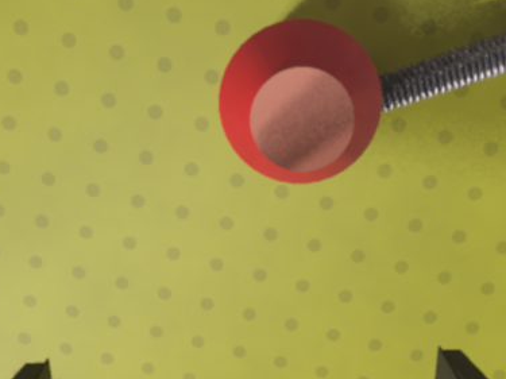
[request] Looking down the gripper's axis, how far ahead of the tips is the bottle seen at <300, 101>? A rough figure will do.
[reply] 0.04 metres
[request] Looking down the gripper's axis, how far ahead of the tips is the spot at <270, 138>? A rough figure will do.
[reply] 0.04 metres
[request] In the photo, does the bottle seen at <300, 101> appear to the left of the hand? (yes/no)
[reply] no
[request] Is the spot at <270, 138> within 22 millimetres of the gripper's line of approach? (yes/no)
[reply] no
